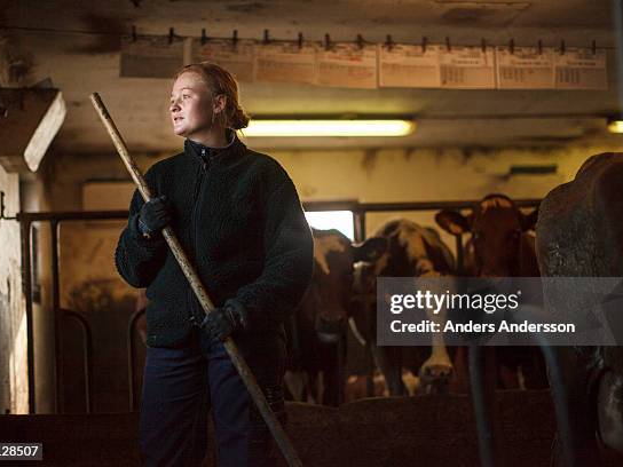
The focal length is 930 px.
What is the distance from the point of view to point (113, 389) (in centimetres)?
987

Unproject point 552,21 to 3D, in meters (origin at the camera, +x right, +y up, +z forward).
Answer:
(1.50, 1.32, 5.76)

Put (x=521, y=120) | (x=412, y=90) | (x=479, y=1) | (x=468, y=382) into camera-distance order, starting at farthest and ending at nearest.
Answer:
(x=521, y=120)
(x=412, y=90)
(x=479, y=1)
(x=468, y=382)

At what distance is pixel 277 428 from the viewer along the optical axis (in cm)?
231

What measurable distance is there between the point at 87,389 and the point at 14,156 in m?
1.30

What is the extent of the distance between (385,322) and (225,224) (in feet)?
13.3

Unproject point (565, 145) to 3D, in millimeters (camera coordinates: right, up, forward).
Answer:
(2868, 990, 10485)

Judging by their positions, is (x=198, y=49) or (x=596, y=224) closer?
(x=596, y=224)

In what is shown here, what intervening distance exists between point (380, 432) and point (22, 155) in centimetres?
241

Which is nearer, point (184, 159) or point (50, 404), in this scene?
point (184, 159)

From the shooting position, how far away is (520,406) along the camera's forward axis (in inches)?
165

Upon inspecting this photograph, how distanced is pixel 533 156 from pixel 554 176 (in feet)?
1.15

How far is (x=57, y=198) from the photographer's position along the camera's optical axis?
32.3 ft

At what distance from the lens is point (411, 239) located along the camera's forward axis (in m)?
6.78

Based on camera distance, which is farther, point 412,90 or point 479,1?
point 412,90

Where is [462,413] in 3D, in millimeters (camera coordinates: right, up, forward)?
(677, -811, 4170)

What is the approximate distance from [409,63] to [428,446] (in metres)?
2.62

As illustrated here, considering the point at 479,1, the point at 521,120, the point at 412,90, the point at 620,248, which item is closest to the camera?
the point at 620,248

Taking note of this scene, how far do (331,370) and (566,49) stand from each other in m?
2.53

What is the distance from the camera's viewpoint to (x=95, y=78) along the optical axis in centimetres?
680

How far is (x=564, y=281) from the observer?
338 cm

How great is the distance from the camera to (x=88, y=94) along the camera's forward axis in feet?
23.9

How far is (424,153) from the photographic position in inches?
413
